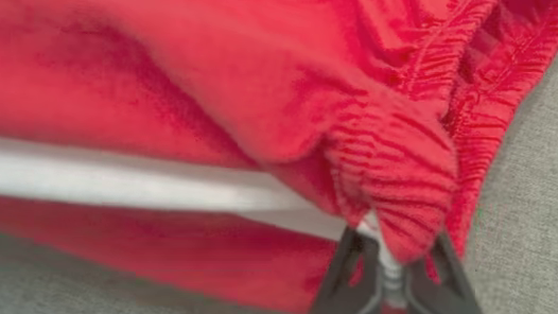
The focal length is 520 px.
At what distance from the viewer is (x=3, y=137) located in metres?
0.122

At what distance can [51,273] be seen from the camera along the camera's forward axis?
19.8 cm

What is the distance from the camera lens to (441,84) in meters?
0.164

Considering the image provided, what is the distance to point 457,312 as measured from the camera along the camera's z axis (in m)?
0.073

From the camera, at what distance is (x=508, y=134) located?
193 millimetres

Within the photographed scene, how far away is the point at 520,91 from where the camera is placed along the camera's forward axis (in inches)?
7.47

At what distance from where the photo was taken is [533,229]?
172mm

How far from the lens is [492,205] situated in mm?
179

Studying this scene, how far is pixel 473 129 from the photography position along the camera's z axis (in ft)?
0.595
